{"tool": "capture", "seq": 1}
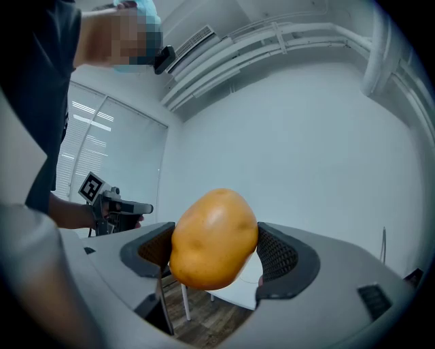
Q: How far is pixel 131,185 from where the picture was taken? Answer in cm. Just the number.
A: 112.2
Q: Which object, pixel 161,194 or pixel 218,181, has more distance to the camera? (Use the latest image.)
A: pixel 161,194
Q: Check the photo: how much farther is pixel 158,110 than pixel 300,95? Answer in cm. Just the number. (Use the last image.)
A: 77.5
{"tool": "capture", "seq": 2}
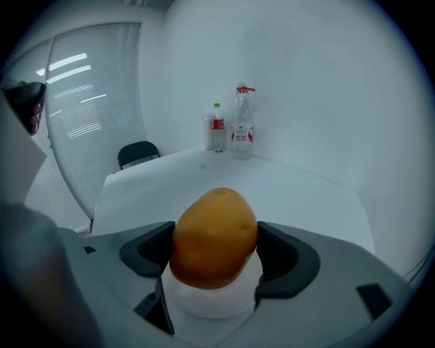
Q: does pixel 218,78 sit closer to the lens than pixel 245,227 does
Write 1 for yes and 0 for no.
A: 0
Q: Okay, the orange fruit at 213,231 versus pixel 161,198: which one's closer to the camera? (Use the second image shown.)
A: orange fruit at 213,231
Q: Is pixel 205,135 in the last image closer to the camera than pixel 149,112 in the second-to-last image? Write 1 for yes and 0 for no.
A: 1
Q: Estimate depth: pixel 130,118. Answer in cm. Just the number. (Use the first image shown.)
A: 116.5
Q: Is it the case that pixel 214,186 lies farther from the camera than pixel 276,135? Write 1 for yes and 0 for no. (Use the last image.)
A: 0
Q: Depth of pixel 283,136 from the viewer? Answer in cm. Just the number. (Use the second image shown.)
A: 34.5
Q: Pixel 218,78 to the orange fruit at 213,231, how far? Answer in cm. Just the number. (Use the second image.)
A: 64.2
